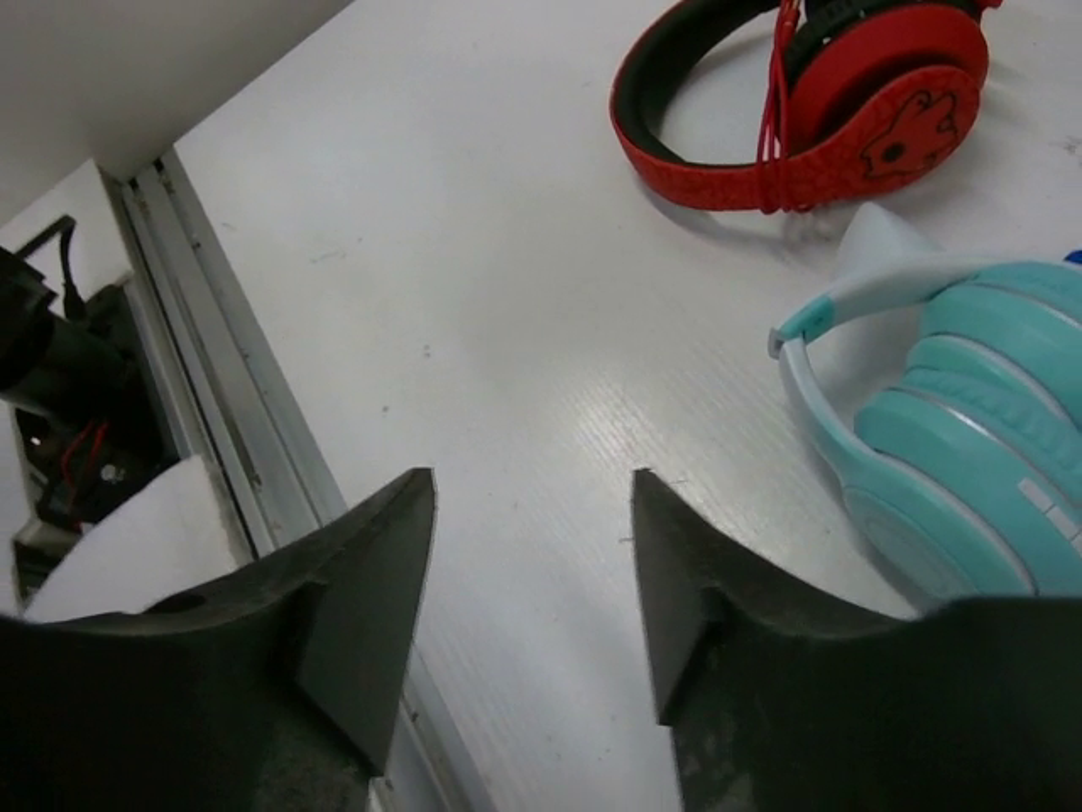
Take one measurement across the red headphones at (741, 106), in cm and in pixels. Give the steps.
Real size ≈ 17.6 cm
Edges: (611, 106), (978, 106)
Size in pixels = 978 - 611 = 367 px
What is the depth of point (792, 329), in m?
0.25
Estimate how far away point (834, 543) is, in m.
0.27
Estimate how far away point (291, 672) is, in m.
0.07
